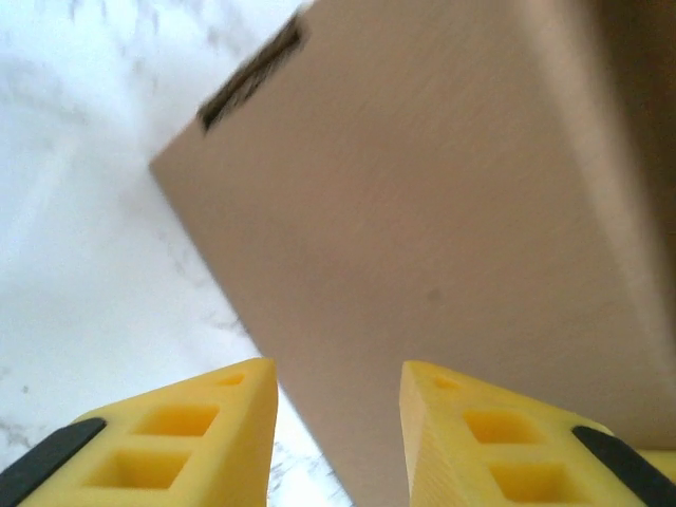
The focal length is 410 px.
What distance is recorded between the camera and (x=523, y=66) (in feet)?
0.315

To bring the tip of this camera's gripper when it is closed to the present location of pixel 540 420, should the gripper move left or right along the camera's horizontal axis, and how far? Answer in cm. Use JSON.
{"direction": "right", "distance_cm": 3.1}

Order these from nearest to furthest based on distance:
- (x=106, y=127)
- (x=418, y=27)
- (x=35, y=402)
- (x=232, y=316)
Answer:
(x=418, y=27), (x=35, y=402), (x=106, y=127), (x=232, y=316)

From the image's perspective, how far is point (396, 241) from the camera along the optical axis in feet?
0.442

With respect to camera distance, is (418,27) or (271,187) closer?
(418,27)

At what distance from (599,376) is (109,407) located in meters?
0.126

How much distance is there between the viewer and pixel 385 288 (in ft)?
0.476

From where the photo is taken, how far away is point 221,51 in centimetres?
21.9

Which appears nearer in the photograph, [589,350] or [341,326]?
[589,350]

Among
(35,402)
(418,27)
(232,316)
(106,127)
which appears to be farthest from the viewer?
(232,316)

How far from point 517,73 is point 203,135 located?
111 millimetres

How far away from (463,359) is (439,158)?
69 millimetres

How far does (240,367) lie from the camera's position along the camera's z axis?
0.085m

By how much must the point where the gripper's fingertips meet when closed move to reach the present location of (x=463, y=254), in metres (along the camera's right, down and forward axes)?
(0.037, -0.029, 0.029)

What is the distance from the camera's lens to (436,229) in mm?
125

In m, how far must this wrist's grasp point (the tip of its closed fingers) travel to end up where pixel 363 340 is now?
0.067

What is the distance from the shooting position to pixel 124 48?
0.183 m

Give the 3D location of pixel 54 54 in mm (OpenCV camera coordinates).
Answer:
(-112, -79, 163)

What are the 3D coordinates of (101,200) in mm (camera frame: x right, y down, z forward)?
(-94, -21, 165)

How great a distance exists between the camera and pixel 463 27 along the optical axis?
9.8 centimetres

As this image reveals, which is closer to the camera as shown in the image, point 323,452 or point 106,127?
point 106,127

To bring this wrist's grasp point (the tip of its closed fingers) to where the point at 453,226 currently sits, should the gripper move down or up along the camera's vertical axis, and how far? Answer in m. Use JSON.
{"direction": "up", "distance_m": 0.037}

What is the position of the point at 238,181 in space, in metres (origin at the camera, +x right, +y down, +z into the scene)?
(-0.037, -0.027, 0.157)

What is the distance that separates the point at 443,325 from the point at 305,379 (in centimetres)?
8.0

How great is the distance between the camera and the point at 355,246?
0.471 ft

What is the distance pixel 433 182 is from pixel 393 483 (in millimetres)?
143
